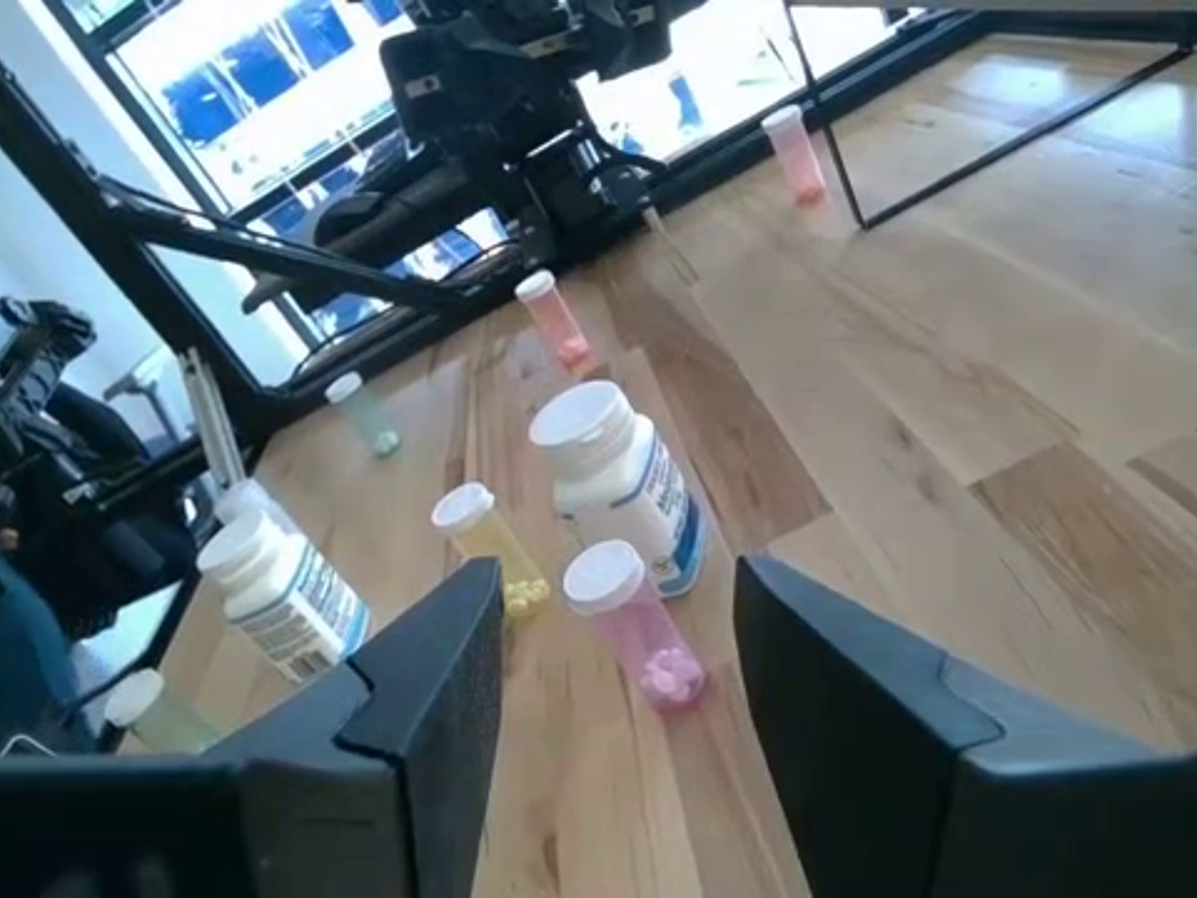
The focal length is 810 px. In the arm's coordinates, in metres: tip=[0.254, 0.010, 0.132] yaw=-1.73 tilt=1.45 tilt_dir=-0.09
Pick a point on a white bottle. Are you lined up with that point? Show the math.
White bottle: at (624, 500)
Spot straight below the gripper: below the picture
Error right in the picture ~ -0.027 m
Error up in the picture ~ 0.159 m
Picture right, in the arm's axes = (cos(yaw), sin(yaw)) = (cos(-1.73), sin(-1.73)) = (-0.159, -0.987)
Picture up, in the arm's axes = (-sin(yaw), cos(yaw)) = (0.987, -0.159)
Move = error right * picture right + error up * picture up = -0.027 * (-0.159, -0.987) + 0.159 * (0.987, -0.159) = (0.161, 0.001) m
Goal = tip + move = (0.254, 0.010) + (0.161, 0.001) = (0.415, 0.011) m
Distance to move = sqrt(0.161**2 + 0.001**2) = 0.161 m
Lined up (within 0.02 m)? 0.161 >= 0.02, so no
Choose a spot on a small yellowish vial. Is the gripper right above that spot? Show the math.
Small yellowish vial: at (470, 522)
Spot straight below the gripper: below the picture
Error right in the picture ~ -0.096 m
Error up in the picture ~ 0.193 m
Picture right, in the arm's axes = (cos(yaw), sin(yaw)) = (cos(-1.73), sin(-1.73)) = (-0.159, -0.987)
Picture up, in the arm's axes = (-sin(yaw), cos(yaw)) = (0.987, -0.159)
Move = error right * picture right + error up * picture up = -0.096 * (-0.159, -0.987) + 0.193 * (0.987, -0.159) = (0.206, 0.064) m
Goal = tip + move = (0.254, 0.010) + (0.206, 0.064) = (0.460, 0.074) m
Distance to move = sqrt(0.206**2 + 0.064**2) = 0.216 m
Lined up (within 0.02 m)? 0.216 >= 0.02, so no
